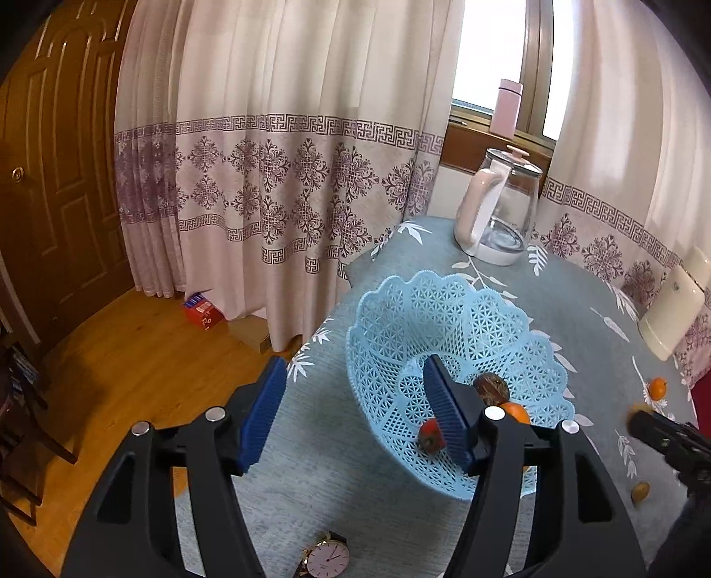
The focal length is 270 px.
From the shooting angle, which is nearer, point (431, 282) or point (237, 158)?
point (431, 282)

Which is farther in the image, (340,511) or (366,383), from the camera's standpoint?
(366,383)

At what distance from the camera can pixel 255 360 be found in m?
1.066

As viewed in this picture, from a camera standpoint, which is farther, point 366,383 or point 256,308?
point 256,308

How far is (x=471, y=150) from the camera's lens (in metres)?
0.559

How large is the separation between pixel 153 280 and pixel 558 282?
1.627 metres

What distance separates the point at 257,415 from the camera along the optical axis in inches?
3.13

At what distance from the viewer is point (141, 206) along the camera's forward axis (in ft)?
3.072

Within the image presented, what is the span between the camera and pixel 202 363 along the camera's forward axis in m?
1.000

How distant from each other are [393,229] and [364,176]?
0.151 meters

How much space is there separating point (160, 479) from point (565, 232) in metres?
0.778

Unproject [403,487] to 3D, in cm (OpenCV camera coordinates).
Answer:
(3.6, 13.8, 15.4)

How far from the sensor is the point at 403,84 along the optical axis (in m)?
0.476

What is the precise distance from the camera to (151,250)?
1.063 m

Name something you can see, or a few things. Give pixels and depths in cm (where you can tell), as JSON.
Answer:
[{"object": "cream jug", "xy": [673, 316]}, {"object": "light blue lattice basket", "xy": [449, 307], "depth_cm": 26.9}, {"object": "red tomato", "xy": [430, 440], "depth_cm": 16.6}, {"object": "dark brown fruit", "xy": [491, 386], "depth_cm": 20.7}, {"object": "small brown fruit", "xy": [640, 491]}, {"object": "wristwatch", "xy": [327, 558]}]

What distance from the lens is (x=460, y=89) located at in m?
0.597

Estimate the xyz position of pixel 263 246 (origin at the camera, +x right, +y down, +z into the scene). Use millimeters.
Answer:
(-274, -138, 801)

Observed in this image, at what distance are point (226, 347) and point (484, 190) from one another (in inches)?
44.06
